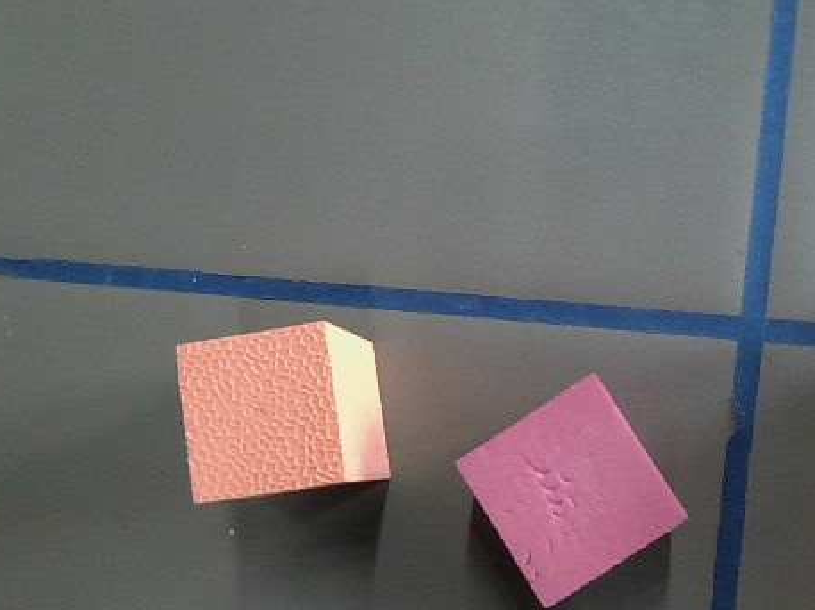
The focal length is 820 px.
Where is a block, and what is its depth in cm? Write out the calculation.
Pixel: (569, 487)
Endpoints: (524, 418), (616, 562)
Span in pixels = √((616 − 524)² + (562 − 418)²) = 171 px
Actual span ≈ 6.0 cm
Distance = focal length × actual span ÷ span in pixels = 820 × 6.0 ÷ 171 = 28.8 cm
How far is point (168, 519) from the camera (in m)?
0.371
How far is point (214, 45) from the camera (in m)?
0.375
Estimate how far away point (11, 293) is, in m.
0.384
